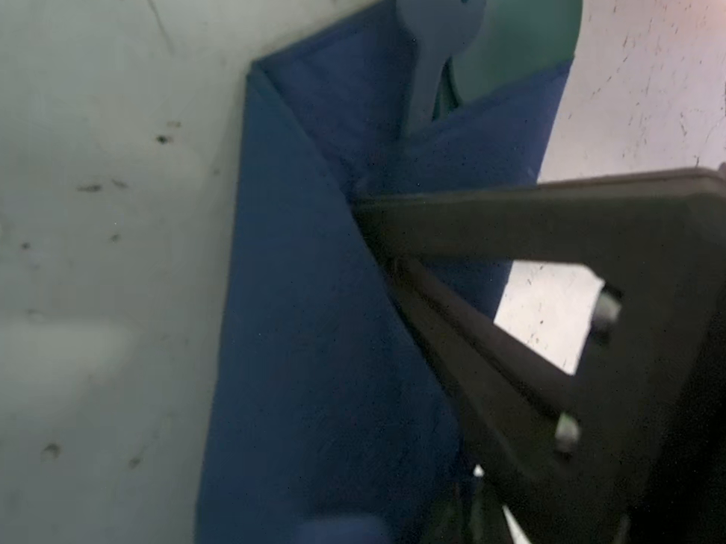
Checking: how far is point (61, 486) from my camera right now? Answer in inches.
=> 4.0 inches.
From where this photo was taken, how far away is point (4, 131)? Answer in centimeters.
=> 8.7 centimeters.
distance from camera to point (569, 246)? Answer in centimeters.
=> 7.5 centimeters.
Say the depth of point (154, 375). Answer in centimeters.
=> 10.6 centimeters.
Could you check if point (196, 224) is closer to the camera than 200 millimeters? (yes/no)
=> Yes.
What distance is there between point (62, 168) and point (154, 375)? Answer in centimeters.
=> 3.8 centimeters.
